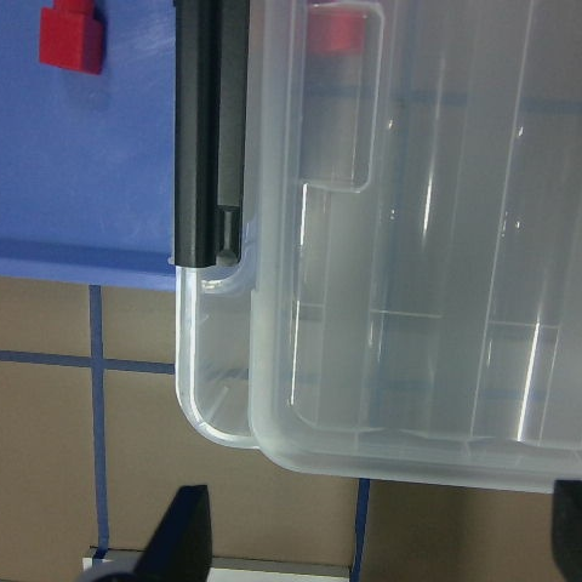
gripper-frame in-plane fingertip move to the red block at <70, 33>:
200 mm to the left / 213 mm up
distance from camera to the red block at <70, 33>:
395 mm
